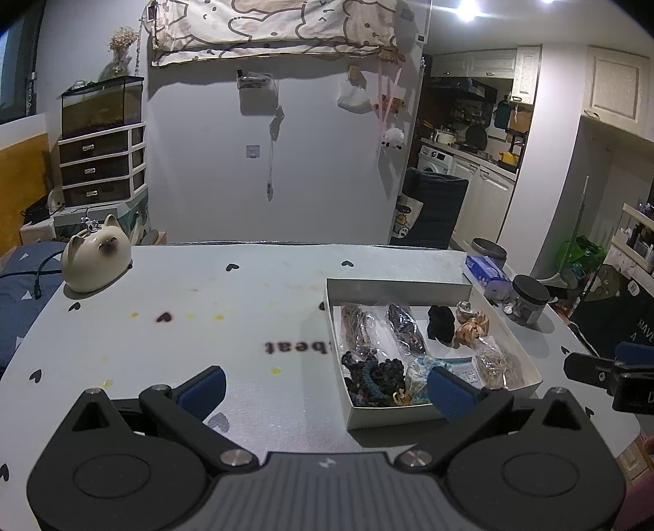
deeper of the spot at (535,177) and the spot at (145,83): The spot at (535,177)
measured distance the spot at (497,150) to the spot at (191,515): 327.9 cm
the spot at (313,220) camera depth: 136.0 cm
